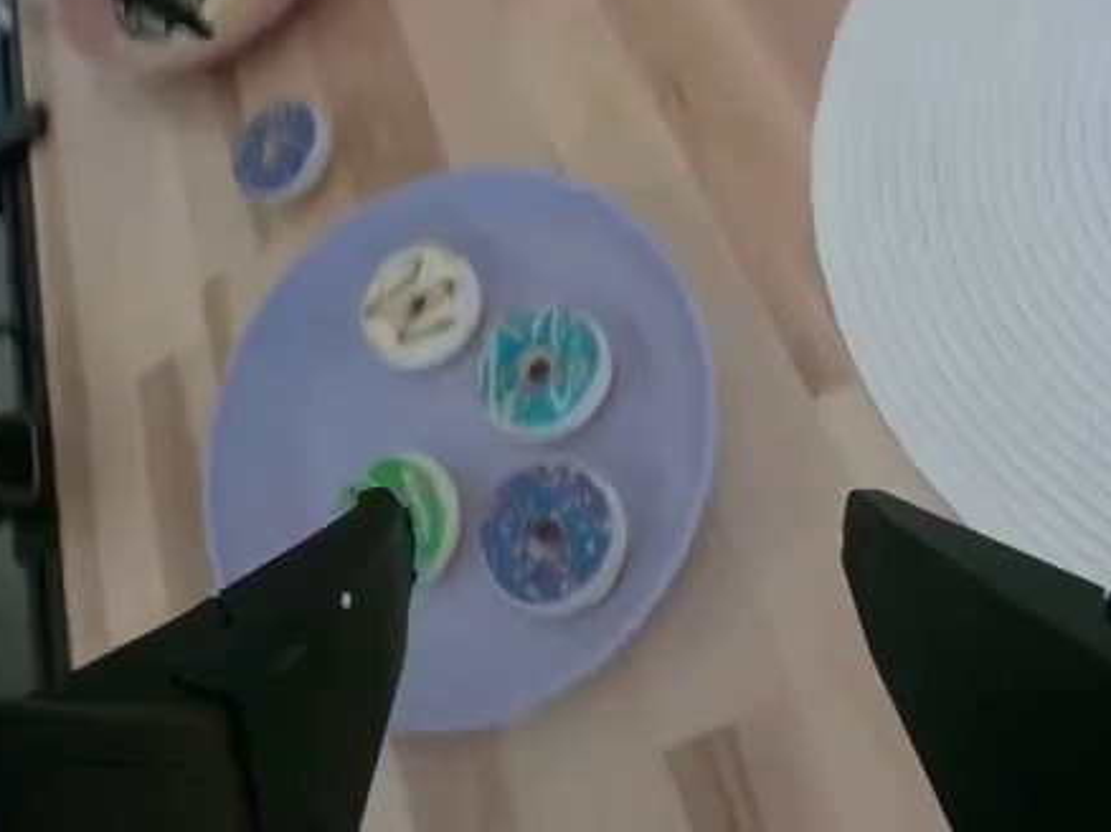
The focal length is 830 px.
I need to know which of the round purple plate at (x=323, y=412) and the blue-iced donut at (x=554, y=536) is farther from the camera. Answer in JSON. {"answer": "round purple plate"}
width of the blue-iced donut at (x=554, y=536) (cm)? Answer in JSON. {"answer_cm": 4.8}
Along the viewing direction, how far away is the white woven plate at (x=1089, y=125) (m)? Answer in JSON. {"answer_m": 0.257}
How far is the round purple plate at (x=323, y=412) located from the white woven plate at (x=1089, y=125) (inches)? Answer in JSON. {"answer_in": 11.1}
